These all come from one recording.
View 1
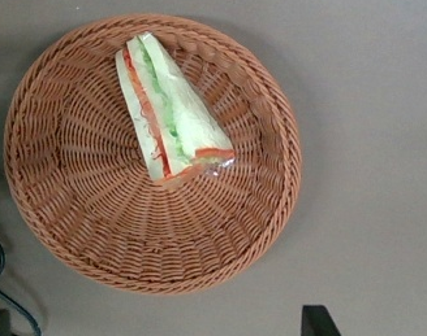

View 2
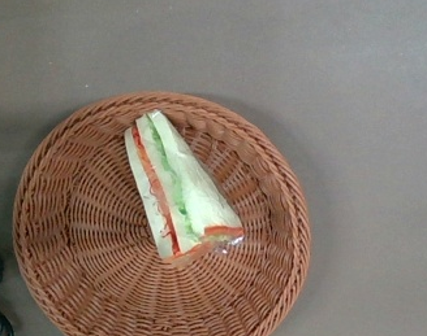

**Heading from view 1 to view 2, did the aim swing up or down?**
up

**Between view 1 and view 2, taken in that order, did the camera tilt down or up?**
up

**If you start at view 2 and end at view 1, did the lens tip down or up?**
down

